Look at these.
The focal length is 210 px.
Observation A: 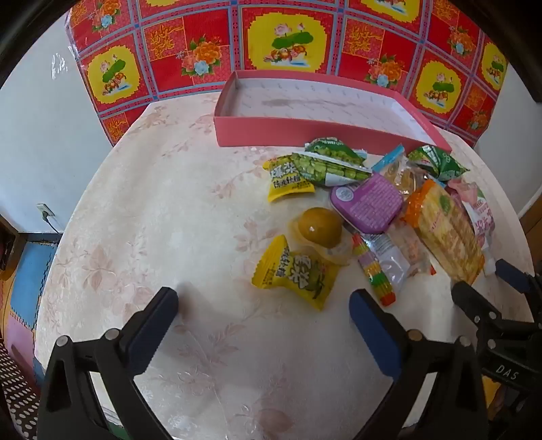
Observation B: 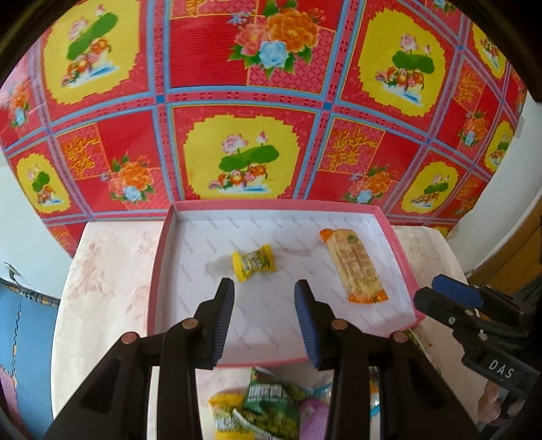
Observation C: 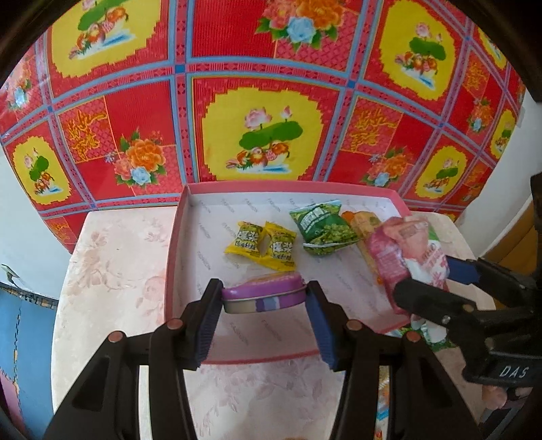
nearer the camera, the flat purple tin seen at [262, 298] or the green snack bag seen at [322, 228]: The flat purple tin
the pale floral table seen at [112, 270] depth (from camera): 167 mm
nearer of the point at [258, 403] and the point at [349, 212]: The point at [258, 403]
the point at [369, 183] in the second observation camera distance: 235 mm
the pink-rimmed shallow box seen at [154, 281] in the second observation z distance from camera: 166 mm
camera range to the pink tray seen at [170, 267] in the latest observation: 152 mm
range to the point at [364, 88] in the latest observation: 143 mm
